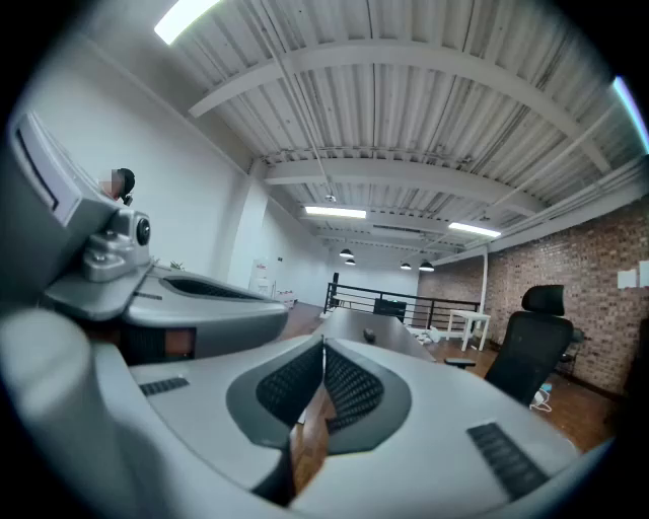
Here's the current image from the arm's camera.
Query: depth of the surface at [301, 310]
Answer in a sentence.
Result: The surface at [301, 310] is at a depth of 462 centimeters.
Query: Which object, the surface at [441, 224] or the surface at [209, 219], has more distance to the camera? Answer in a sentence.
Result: Of the surface at [441, 224] and the surface at [209, 219], the one with the larger depth is the surface at [441, 224].
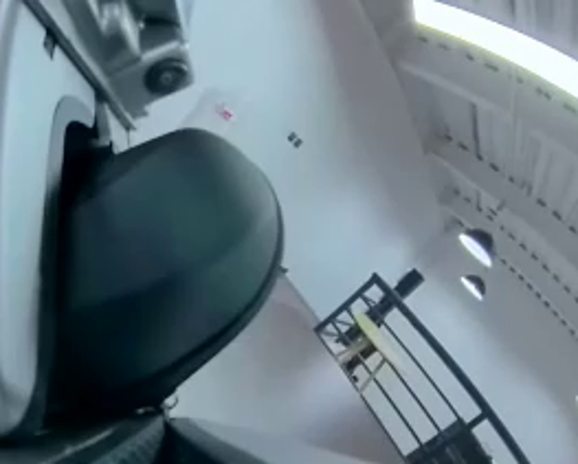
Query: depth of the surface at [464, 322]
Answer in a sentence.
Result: The surface at [464, 322] is at a depth of 633 centimeters.
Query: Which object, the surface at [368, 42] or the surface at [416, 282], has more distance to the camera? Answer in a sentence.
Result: Of the surface at [368, 42] and the surface at [416, 282], the one with the larger depth is the surface at [416, 282].
